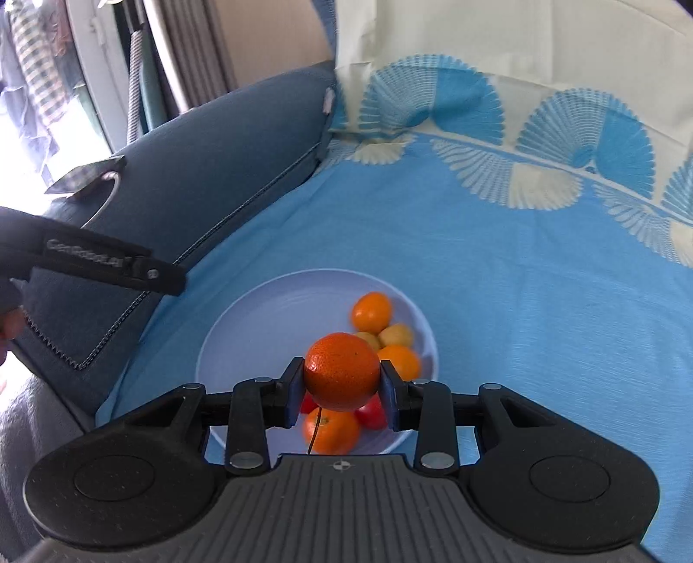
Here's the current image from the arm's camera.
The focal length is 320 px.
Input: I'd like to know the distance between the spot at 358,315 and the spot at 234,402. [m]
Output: 0.192
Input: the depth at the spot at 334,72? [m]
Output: 0.519
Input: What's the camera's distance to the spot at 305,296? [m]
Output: 0.308
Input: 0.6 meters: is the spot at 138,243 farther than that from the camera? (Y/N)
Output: N
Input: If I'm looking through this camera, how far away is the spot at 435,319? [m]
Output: 0.287
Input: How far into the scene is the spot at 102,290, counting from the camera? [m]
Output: 0.258
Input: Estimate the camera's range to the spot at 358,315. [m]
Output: 0.269
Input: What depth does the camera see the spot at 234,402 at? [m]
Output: 0.082
